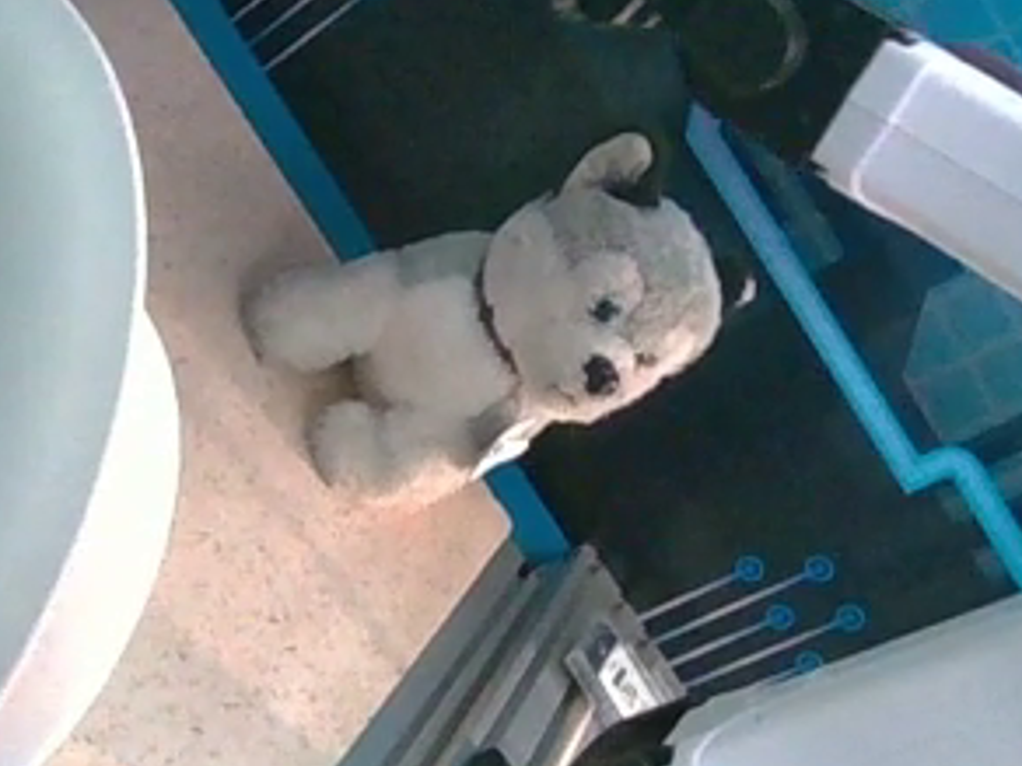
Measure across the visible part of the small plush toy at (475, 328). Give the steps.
Physical size ≈ 19.6 cm
Edges: (354, 389), (692, 220)
Size in the image = sqrt((692 - 354)^2 + (389 - 220)^2) = 378 px
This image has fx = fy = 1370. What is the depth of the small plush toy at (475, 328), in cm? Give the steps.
Depth = focal length * physical size / size in the image = 1370 * 19.6 / 378 = 71.0 cm
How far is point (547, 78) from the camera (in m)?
0.80
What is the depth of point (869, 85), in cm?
44.5
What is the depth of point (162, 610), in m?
0.57
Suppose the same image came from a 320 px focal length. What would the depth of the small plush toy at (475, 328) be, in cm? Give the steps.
Depth = focal length * physical size / size in the image = 320 * 19.6 / 378 = 16.6 cm
